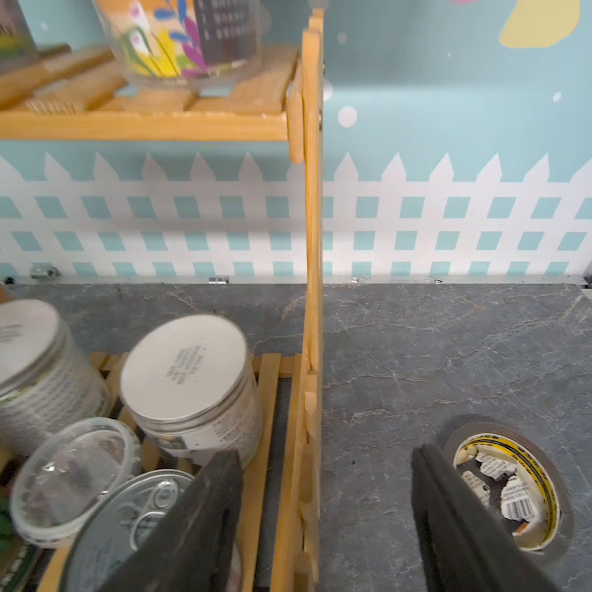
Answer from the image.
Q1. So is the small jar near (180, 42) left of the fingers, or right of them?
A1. left

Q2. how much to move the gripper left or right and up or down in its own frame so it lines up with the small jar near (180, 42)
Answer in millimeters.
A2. left by 50 / up by 107

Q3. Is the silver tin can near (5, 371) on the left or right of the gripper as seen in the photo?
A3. left

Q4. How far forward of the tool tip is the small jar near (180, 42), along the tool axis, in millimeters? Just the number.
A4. 70

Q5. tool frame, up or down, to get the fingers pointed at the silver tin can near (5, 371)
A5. down

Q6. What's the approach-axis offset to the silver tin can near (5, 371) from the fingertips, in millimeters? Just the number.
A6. 115

